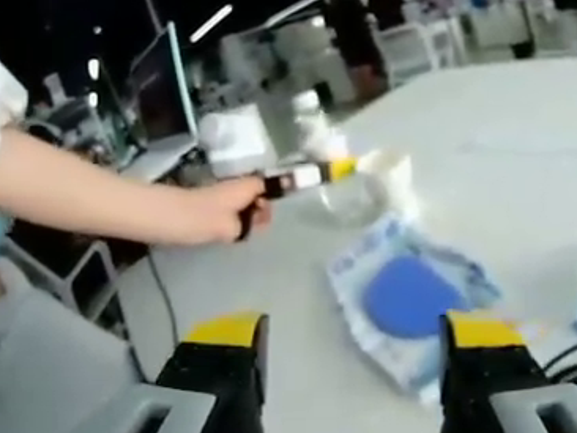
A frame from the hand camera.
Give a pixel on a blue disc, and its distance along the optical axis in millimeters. (413,296), 280 mm
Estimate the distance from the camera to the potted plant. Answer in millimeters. I can't spot any potted plant.
